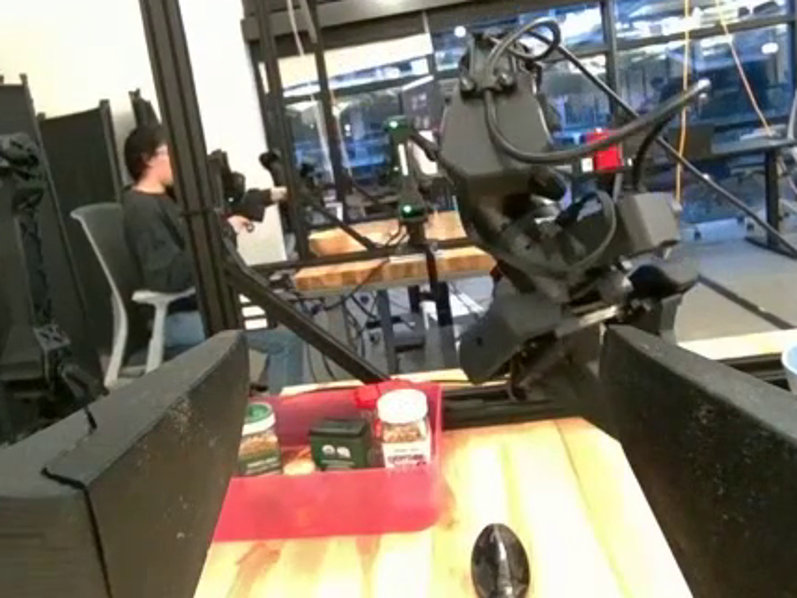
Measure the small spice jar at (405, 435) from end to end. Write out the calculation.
Physical size ~ 6.8 cm
Opposite edges: (401, 390), (408, 466)
Size in the image = sqrt((408 - 401)**2 + (466 - 390)**2) = 76 px
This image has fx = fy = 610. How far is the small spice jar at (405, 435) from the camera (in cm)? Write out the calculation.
Depth = focal length * physical size / size in the image = 610 * 6.8 / 76 = 54.6 cm
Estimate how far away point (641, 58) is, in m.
4.36
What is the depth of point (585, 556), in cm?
47.7
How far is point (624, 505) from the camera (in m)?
0.53
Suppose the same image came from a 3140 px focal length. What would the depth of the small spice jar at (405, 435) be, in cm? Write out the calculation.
Depth = focal length * physical size / size in the image = 3140 * 6.8 / 76 = 280.9 cm
